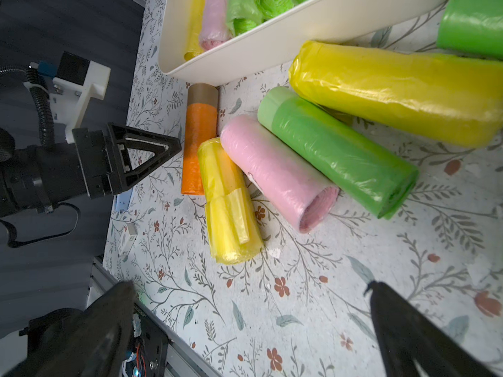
[request] For a two-finger grasp, how wide is the pink roll seen at (298, 189) (inches)? Reply in plain English.
[reply] The real-world width of the pink roll seen at (298, 189) is close to 1.8 inches.
[request] How big is the pink roll seen at (298, 189) along its longest side (inches)? Reply in plain English.
[reply] Judging from the image, the pink roll seen at (298, 189) is about 5.3 inches long.
[request] What distance separates the pink roll seen at (298, 189) from the long roll seen at (447, 98) (inches)? Reply in plain English.
[reply] A straight line from the pink roll seen at (298, 189) to the long roll seen at (447, 98) would be 4.3 inches long.
[request] For this image, determine the depth of the pink roll seen at (298, 189). [inches] Reply in plain English.
[reply] The pink roll seen at (298, 189) sits 7.6 inches from the camera.
